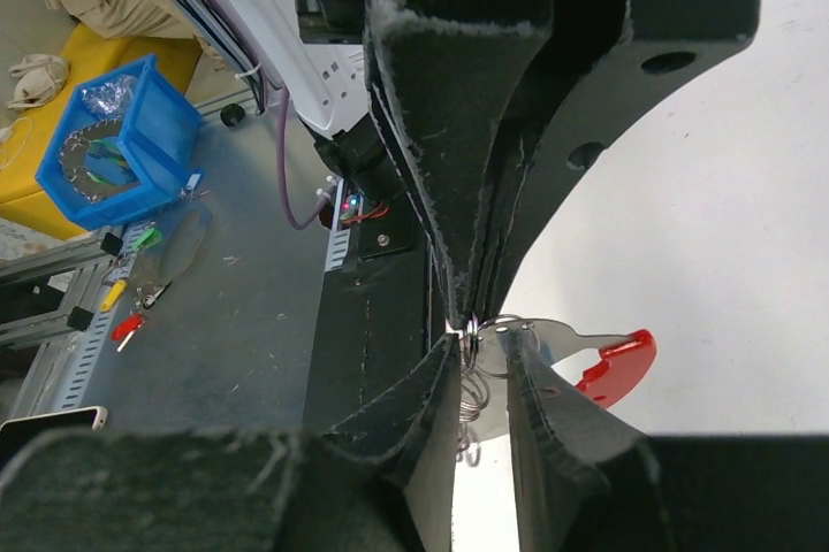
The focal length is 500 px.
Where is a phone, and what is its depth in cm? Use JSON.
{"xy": [17, 431], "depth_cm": 60.4}
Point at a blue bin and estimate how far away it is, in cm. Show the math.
Pixel: (162, 120)
Opposite edges: (53, 200), (184, 99)
Size in the image = √((184 − 53)² + (200 − 99)²) = 165 px
Real size ≈ 24.2 cm
Depth = focal length × real size / size in the image = 500 × 24.2 / 165 = 73.3 cm
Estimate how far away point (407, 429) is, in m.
0.076
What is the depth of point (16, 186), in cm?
185.0
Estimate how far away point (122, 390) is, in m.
0.594
